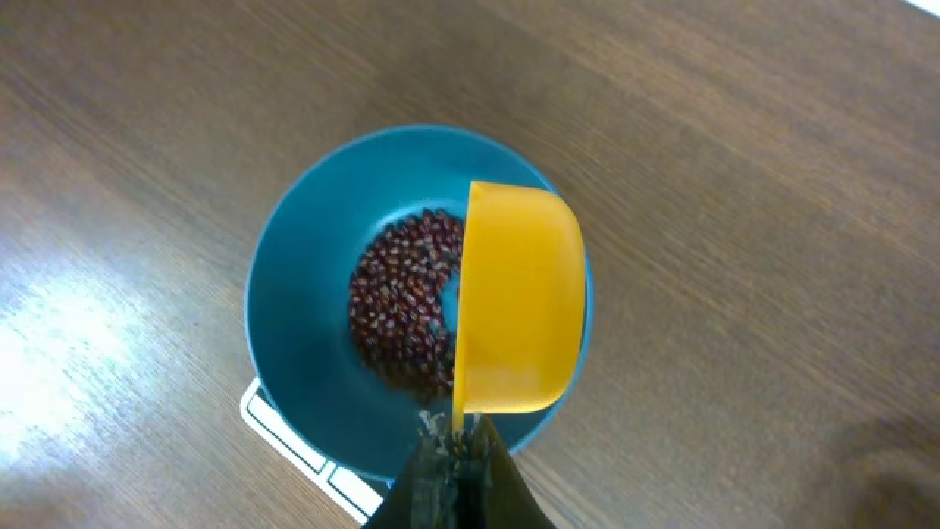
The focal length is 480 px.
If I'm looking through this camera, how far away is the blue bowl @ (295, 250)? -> Roughly 25.9 cm.
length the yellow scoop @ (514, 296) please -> 4.9 cm.
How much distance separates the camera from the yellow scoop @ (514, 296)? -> The yellow scoop @ (514, 296) sits about 9.4 cm away.
